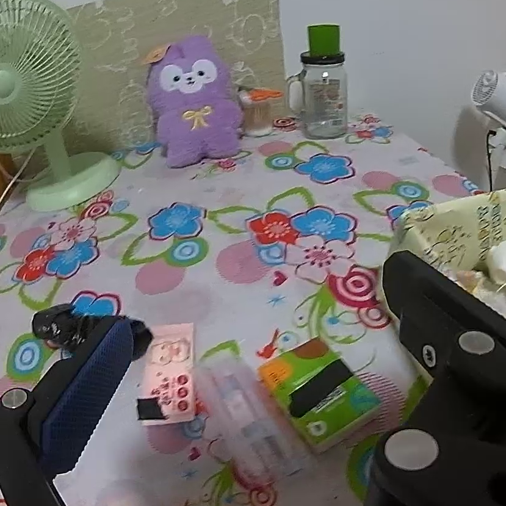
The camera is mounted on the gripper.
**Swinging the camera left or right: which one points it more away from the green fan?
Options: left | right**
right

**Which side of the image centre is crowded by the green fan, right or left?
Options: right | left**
left

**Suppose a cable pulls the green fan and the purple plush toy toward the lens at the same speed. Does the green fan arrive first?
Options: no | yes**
yes

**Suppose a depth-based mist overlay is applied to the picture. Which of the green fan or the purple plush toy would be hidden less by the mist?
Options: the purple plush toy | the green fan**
the green fan

